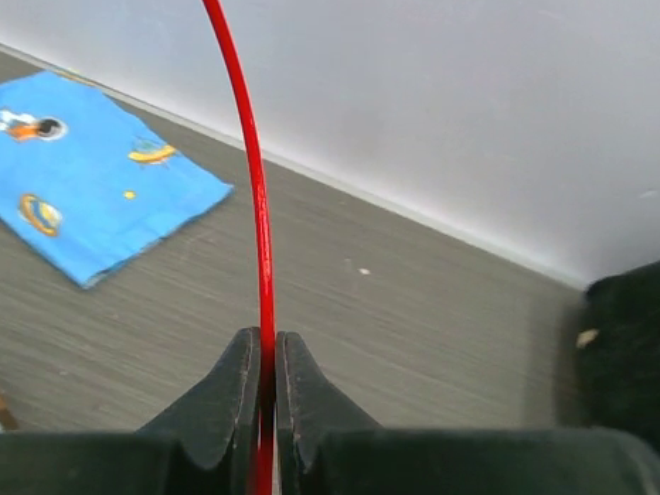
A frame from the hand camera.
Question: How much distance separates the camera from point (109, 126)? No need to be exact.
Answer: Roughly 57cm.

Question: Compare the depth of point (189, 378) and point (540, 300). Which is farther?
Answer: Point (540, 300).

Question: For the log: distance between point (109, 126) and point (317, 430)? No need to be exact.
Answer: Roughly 56cm.

